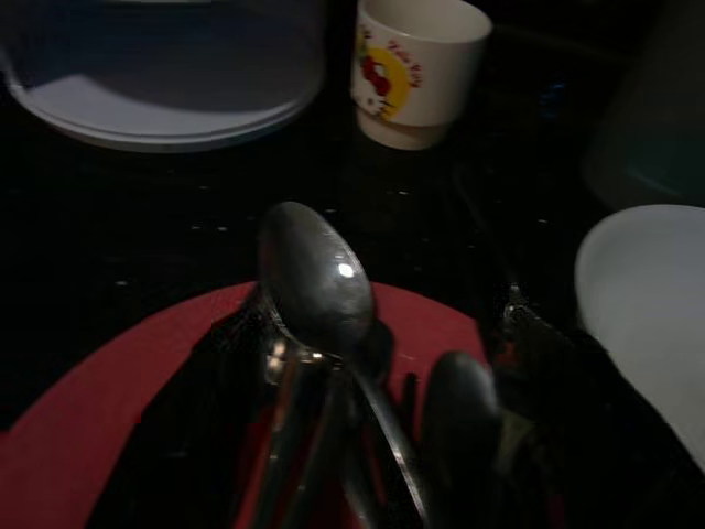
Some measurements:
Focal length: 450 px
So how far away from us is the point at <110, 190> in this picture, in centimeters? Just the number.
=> 27.6
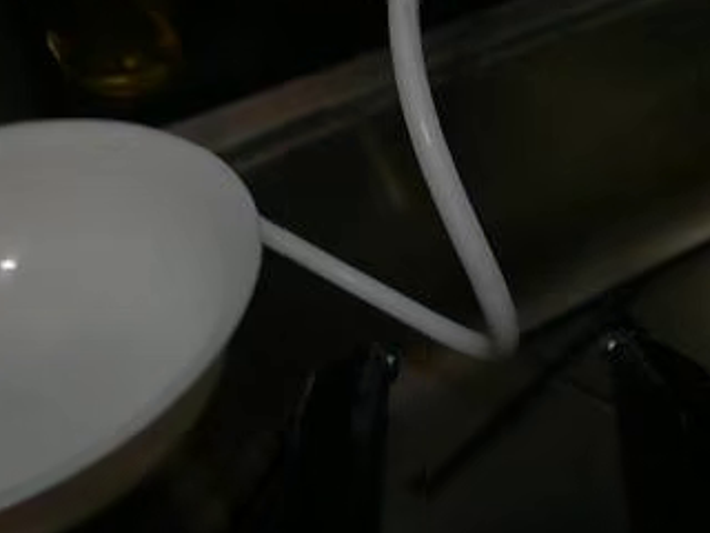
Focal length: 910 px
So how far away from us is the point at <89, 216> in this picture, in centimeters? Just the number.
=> 28.9
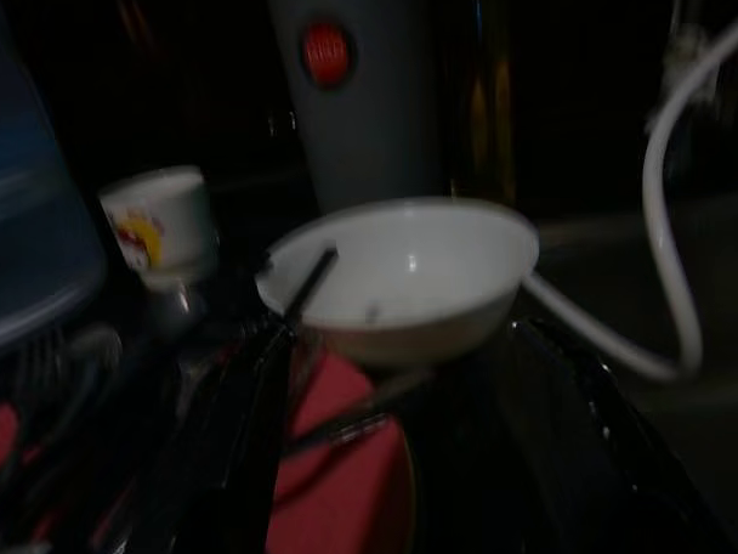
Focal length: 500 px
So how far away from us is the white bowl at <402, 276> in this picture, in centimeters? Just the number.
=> 35.0
